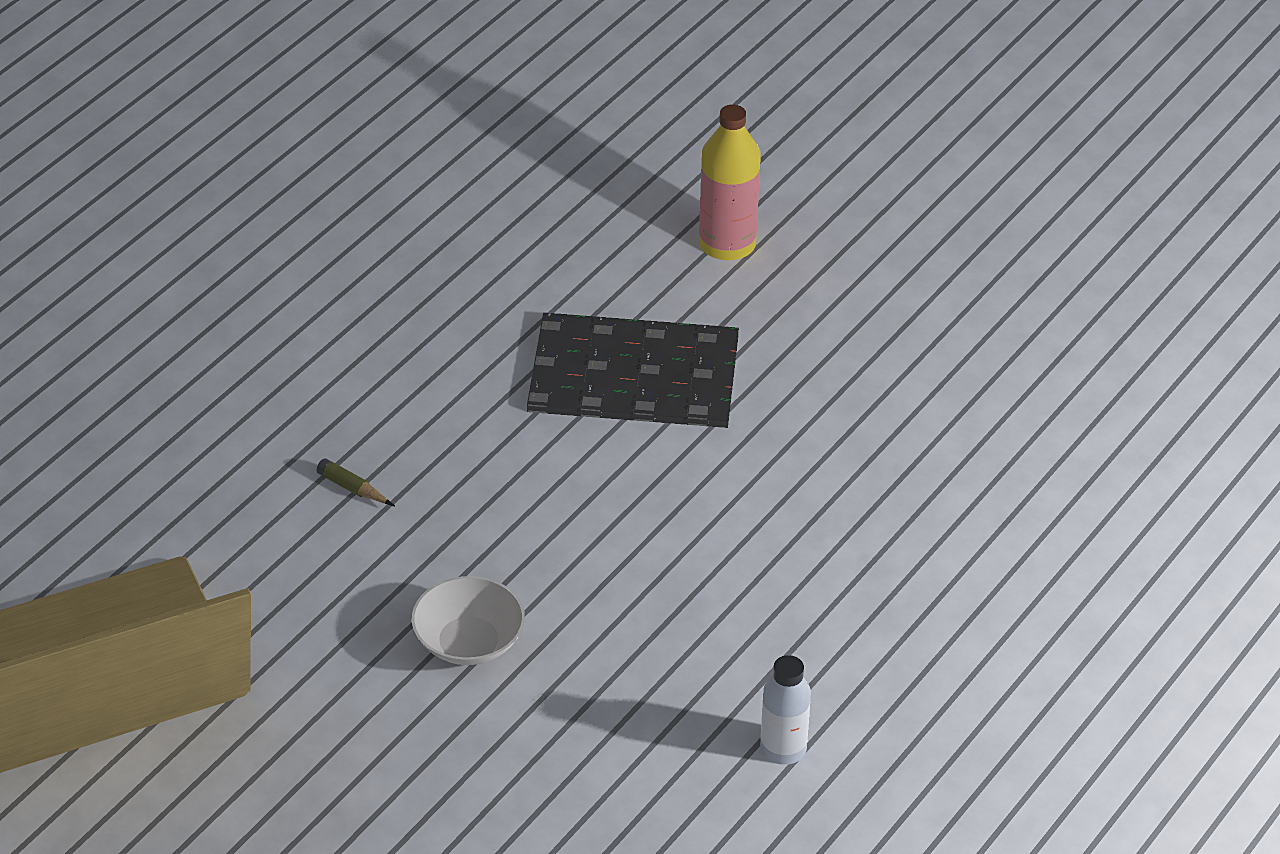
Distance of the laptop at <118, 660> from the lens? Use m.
3.32 m
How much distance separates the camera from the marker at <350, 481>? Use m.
3.68 m
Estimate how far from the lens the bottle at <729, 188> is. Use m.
3.90 m
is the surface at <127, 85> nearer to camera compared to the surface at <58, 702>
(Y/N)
N
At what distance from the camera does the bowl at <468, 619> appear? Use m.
3.55 m
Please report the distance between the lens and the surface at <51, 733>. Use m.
3.38 m
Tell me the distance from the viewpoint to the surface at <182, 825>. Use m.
3.36 m
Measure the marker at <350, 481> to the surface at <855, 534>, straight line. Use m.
0.55 m
